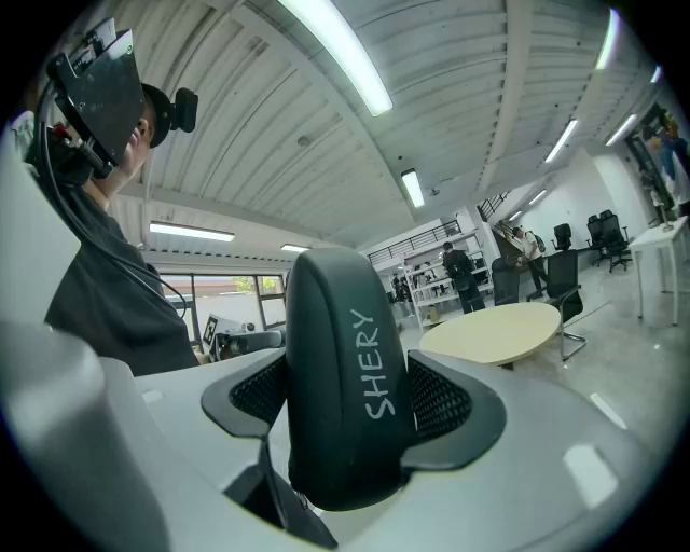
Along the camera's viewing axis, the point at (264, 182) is 182 cm out.
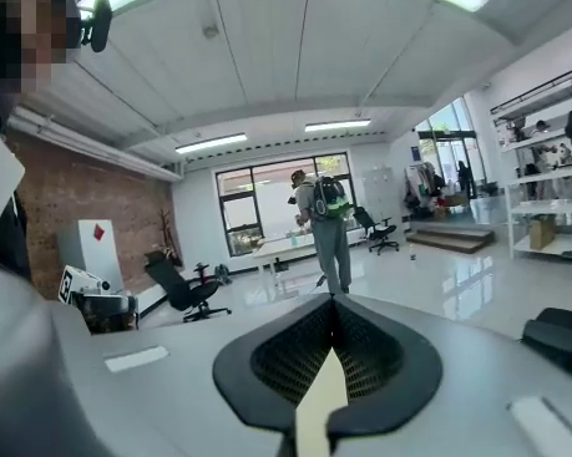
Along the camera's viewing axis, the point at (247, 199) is 492 cm out.
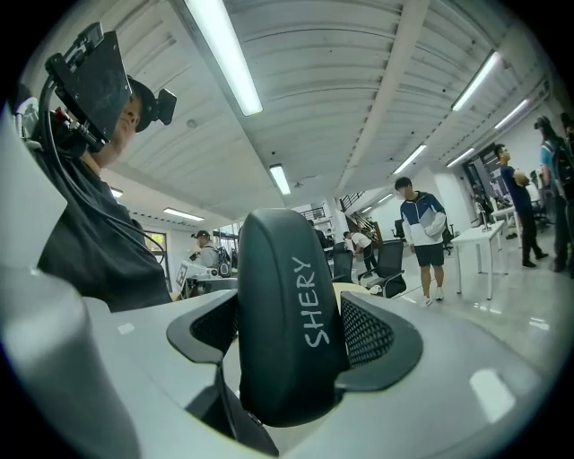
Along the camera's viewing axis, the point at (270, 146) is 202 cm out.
